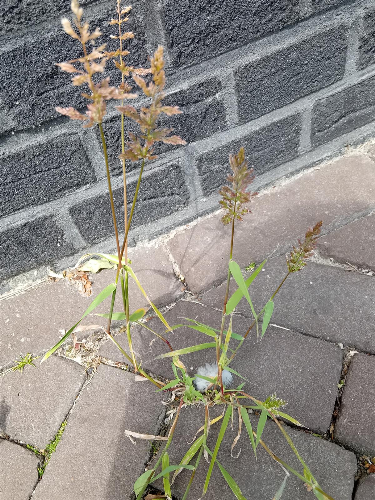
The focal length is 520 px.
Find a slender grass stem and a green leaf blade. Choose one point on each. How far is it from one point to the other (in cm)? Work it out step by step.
Slender grass stem: pixel (225, 311), depth ~ 41.7 cm
Green leaf blade: pixel (217, 447), depth ~ 40.0 cm
Gap in the image plane ~ 10.3 cm
Depth gap = 41.7 - 40.0 = 1.7 cm
Total distance = sqrt(gap in the image plane**2 + depth gap**2) = sqrt(10.3**2 + 1.7**2) = 10.4 cm
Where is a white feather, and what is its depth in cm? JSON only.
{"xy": [211, 374], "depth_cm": 47.7}
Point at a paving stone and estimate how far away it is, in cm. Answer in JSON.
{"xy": [253, 361], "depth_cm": 48.2}
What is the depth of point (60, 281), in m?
0.590
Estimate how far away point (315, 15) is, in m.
0.540
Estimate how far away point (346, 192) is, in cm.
61.9
